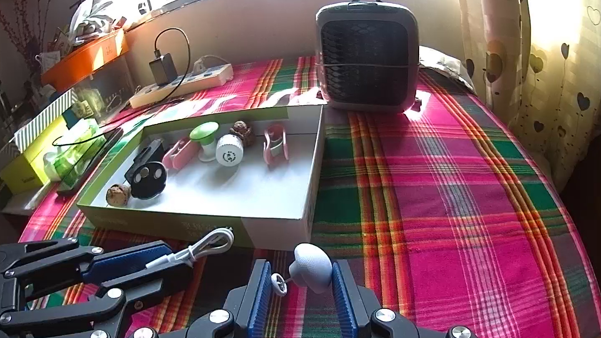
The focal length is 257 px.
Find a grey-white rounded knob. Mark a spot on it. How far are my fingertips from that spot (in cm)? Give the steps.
Where the fingertips would meet: pixel (300, 273), depth: about 12.9 cm
Grey-white rounded knob: pixel (311, 267), depth: about 11.2 cm
Forward = object depth - fingertip depth = 11.2 - 12.9 = -1.7 cm
Right of the fingertips: about 0.5 cm
Down from the fingertips: about -0.8 cm
Straight-line distance = sqrt(forward^2 + right^2 + down^2) = sqrt((-1.7)^2 + 0.5^2 + (-0.8)^2) = 1.9 cm
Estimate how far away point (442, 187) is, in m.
0.192
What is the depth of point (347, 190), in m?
0.204
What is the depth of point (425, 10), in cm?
39.9
